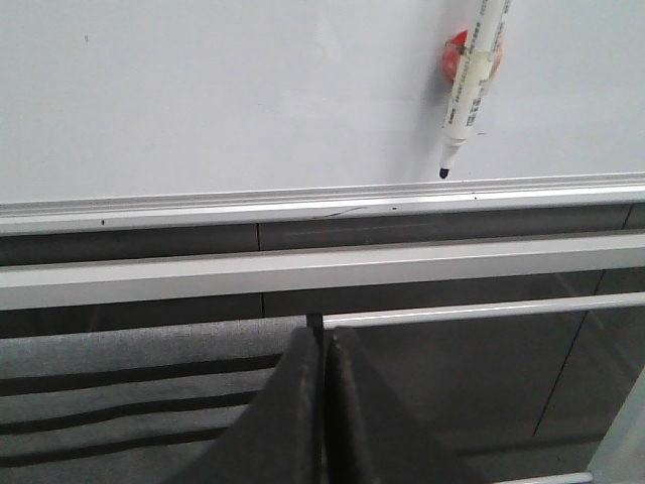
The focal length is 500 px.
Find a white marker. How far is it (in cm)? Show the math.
Pixel: (476, 70)
Opposite edges: (455, 83), (484, 91)
Apparent size = √((484 - 455)² + (91 - 83)²) = 30 px
True size ≈ 1.4 cm
Depth = focal length × true size / apparent size = 500 × 1.4 / 30 = 23.3 cm
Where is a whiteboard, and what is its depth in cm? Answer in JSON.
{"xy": [142, 98], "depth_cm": 24.6}
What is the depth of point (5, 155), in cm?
25.4
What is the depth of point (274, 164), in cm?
27.5
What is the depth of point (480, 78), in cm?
23.3
